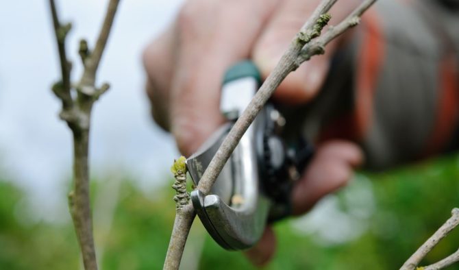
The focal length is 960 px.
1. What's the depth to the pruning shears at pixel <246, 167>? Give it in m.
0.482 m
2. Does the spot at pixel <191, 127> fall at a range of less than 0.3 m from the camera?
No
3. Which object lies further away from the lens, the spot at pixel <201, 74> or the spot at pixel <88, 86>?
The spot at pixel <201, 74>
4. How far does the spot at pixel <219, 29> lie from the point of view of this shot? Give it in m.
0.619 m
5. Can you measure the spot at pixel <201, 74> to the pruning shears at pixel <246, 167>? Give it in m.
0.131 m
